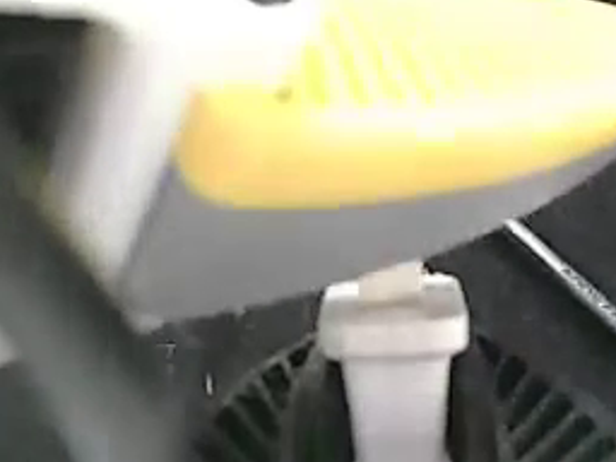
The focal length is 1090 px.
**Please tell me the depth of the spot at pixel [32, 131] as seen from the camera. Tell me briefly.**
6.9cm or so.

**Let me know the depth of the spot at pixel [162, 289]. Tell me briefly.**
Somewhere near 8.2cm.

**Could you estimate how far the spot at pixel [273, 66] is from the camera? Tell me briefly.**
The camera is 6.8cm from the spot at pixel [273, 66].

**What is the depth value of the spot at pixel [92, 83]? Tell me briefly.**
I'd say 6.6cm.

**Tell me the distance from the camera to the spot at pixel [338, 251]. Tell me briefly.**
It's about 8.3cm away.

**Please compute the straight-line distance between the spot at pixel [162, 289] and the spot at pixel [273, 66]. Tell me briefly.**
That's roughly 2.1cm.

**I'd like the distance from the camera to the spot at pixel [386, 215]. Tell me briefly.**
About 8.1cm from the camera.

**Work out how far the spot at pixel [386, 215] is from the spot at pixel [323, 188]. Tell me briefly.**
Straight line: 0.7cm.

